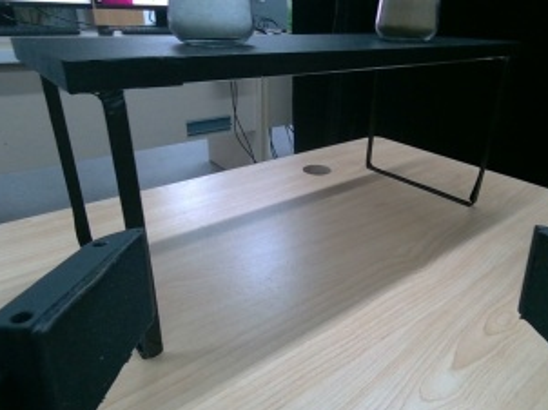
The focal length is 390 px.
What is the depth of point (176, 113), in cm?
170.8
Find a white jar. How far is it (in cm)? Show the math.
Pixel: (209, 20)
Edge pixels: (169, 22), (253, 22)
Apparent span = 253 - 169 = 84 px
Actual span ~ 6.7 cm
Distance = focal length * actual span / apparent span = 390 * 6.7 / 84 = 31.1 cm
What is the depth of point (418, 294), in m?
0.42
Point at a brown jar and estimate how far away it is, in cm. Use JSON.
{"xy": [407, 19], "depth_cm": 46.4}
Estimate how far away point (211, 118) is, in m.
1.82
